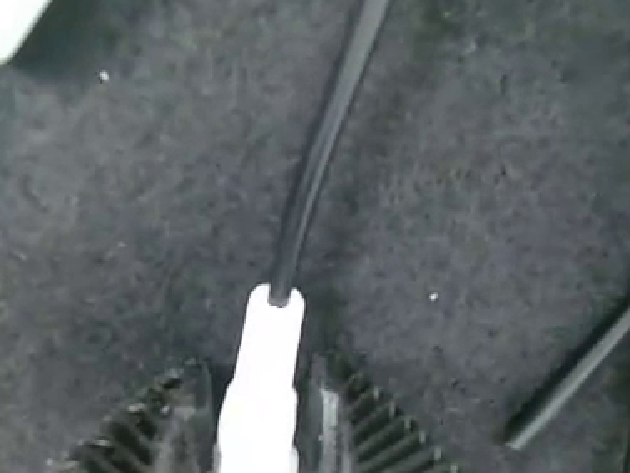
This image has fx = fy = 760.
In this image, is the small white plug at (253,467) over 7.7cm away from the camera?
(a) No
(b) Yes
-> (b)
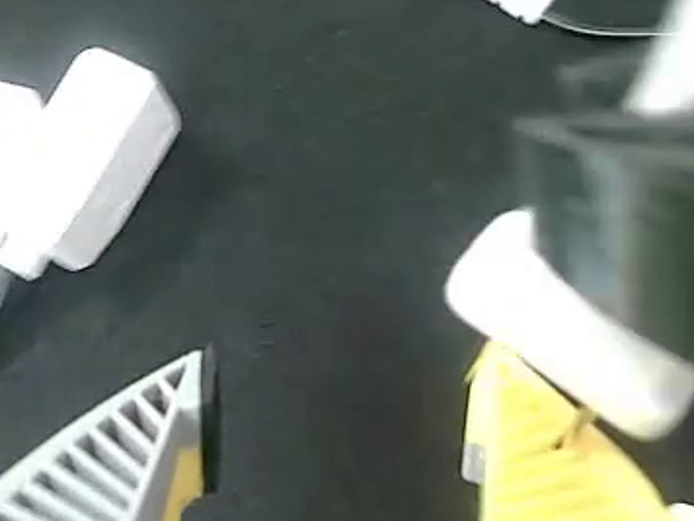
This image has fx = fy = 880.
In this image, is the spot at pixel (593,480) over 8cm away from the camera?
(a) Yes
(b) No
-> (a)
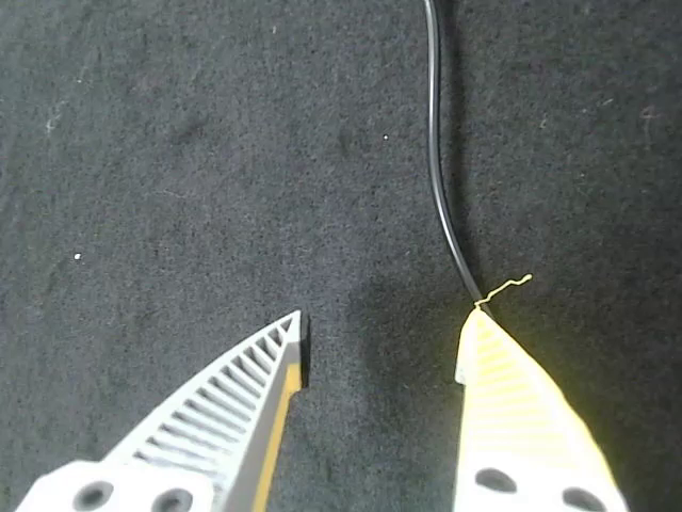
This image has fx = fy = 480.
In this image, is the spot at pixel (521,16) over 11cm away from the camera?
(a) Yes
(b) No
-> (a)
